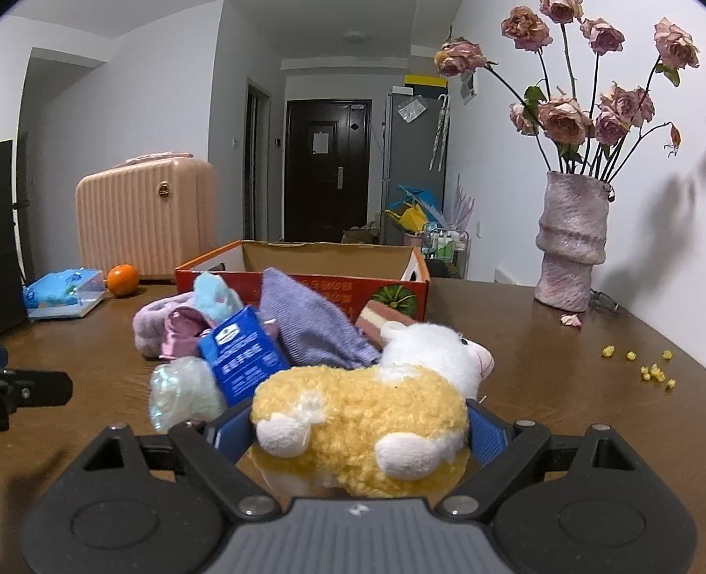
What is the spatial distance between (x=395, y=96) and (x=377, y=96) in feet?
5.892

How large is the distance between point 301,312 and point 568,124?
39.8 centimetres

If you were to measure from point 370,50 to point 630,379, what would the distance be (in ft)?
14.986

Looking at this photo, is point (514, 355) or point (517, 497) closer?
point (517, 497)

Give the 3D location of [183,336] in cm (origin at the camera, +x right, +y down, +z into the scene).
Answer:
(-13.9, 3.8, 25.9)

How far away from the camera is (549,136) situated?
1.296 feet

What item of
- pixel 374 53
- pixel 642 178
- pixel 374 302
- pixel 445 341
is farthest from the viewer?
pixel 374 53

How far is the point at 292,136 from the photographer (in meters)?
4.525

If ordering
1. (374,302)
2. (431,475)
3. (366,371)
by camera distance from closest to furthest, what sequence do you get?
(431,475) < (366,371) < (374,302)

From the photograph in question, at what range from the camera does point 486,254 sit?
5.560 feet

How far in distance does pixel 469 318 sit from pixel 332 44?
169.52 inches

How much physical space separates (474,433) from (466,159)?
2359 mm

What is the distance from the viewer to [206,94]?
93.86 inches

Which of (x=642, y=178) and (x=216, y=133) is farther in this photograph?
(x=216, y=133)

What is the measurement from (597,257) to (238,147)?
132.50 inches

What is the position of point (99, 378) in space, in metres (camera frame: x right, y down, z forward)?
(-0.268, 0.087, 0.284)

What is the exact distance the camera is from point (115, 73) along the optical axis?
227.5 cm

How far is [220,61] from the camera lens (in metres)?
2.398

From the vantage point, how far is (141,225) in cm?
55.7

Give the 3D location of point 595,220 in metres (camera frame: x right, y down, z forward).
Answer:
(0.397, -0.122, 0.466)

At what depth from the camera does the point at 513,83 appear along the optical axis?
4.032ft

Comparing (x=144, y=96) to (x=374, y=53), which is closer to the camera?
(x=144, y=96)

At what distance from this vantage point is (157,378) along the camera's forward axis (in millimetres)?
219
